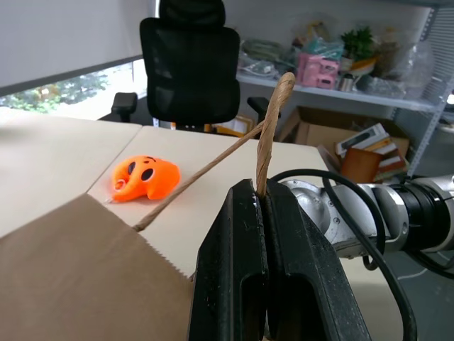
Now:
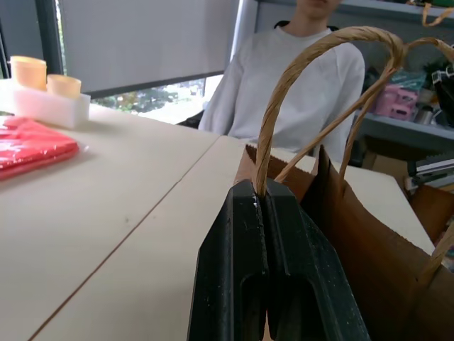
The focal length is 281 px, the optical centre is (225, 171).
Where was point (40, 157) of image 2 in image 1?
out of view
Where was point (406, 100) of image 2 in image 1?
[329, 70]
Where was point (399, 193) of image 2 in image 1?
[319, 163]
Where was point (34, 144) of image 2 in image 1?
out of view
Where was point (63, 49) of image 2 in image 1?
out of view
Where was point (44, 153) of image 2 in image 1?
out of view
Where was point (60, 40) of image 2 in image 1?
out of view
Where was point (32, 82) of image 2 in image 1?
out of view
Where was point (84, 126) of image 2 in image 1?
out of view
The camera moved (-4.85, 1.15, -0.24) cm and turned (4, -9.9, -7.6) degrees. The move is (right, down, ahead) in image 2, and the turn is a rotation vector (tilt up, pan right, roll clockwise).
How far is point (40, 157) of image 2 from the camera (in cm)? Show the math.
Same point in image 1: out of view, so can't triangulate
Depth: about 40.2 cm
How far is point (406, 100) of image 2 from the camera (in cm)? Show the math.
Same point in image 1: (329, 70)
Lens distortion: small
Corrected for the turn = (329, 70) rotated by (-4, 9.9, 7.6) degrees = (398, 103)
Disparity in x = 398 - 406 = -8 px, too small to triangulate
Depth: about 134.4 cm
